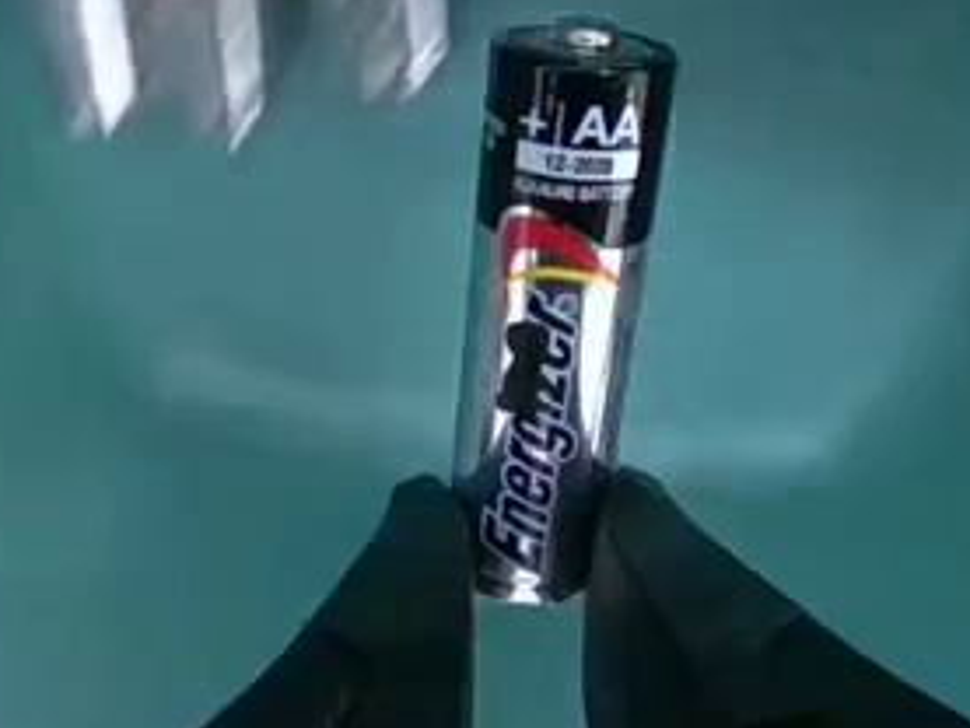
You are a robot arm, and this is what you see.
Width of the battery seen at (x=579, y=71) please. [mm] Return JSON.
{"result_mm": 13}

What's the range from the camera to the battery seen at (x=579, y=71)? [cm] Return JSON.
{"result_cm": 8.3}

